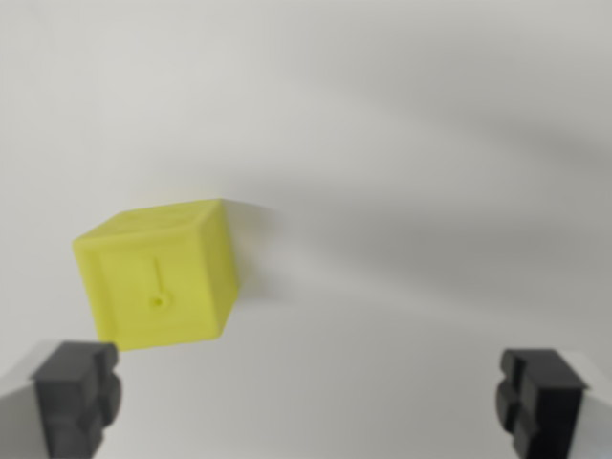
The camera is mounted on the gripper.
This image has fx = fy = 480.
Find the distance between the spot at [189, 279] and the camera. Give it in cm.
20.8 centimetres
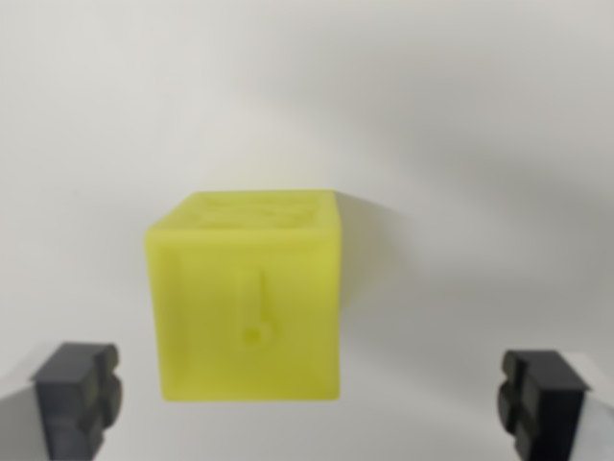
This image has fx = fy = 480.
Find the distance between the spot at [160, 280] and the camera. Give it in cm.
13.8 centimetres
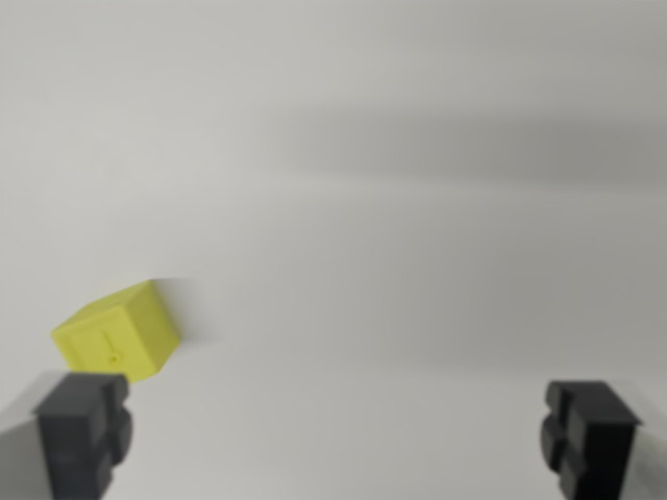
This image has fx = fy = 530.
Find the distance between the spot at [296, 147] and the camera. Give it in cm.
37.2 centimetres
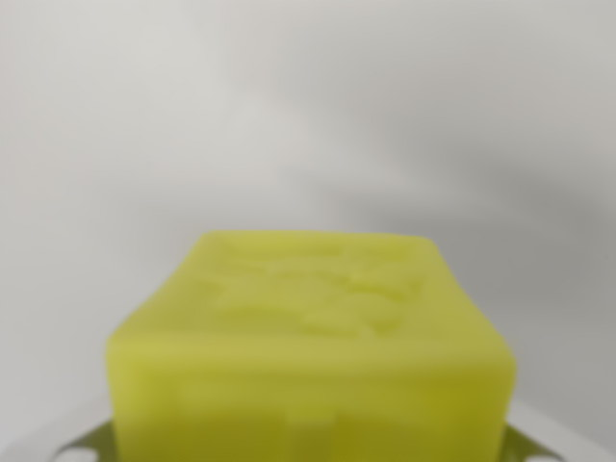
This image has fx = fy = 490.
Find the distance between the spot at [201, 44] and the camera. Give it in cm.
18.7 centimetres
